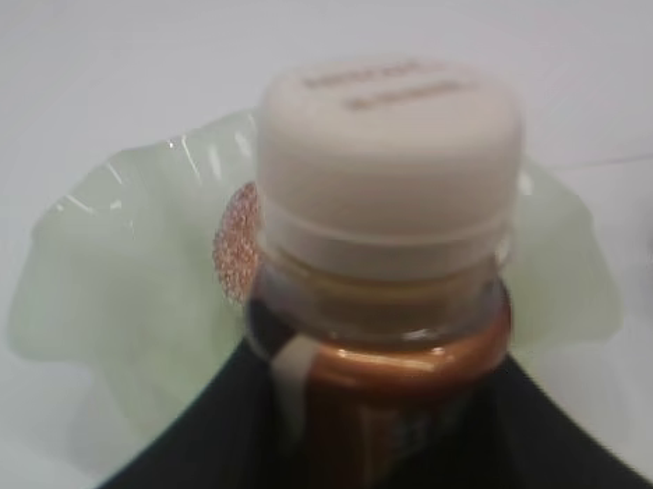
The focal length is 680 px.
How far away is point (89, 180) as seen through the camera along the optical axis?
0.976 ft

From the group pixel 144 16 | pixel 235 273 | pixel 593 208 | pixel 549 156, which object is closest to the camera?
pixel 235 273

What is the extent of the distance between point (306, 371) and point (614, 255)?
11.47 inches

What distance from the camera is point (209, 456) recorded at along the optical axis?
3.19 inches

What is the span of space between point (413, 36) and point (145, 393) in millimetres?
434

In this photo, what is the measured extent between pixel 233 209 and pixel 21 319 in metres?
0.087

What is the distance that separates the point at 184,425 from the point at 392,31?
0.564 meters

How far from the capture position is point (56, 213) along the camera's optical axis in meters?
0.281

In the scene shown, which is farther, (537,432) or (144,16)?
(144,16)

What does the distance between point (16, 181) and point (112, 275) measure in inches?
6.35

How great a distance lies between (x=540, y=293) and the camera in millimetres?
270

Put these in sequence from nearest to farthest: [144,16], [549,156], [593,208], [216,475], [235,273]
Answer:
[216,475], [235,273], [593,208], [549,156], [144,16]

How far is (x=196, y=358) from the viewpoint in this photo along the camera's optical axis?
279 mm

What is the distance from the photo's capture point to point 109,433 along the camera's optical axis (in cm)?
25.7

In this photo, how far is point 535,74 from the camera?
1.718ft

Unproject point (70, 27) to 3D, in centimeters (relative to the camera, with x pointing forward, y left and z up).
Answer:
(62.1, 23.0, 19.6)

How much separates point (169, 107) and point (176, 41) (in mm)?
137

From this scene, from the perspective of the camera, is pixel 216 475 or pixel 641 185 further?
pixel 641 185

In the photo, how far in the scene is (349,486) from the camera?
0.088 metres

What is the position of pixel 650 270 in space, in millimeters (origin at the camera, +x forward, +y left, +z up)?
(326, -155, -13)

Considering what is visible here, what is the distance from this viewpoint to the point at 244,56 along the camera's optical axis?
1.834 ft

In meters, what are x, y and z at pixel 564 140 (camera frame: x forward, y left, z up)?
(0.435, -0.154, 0.068)
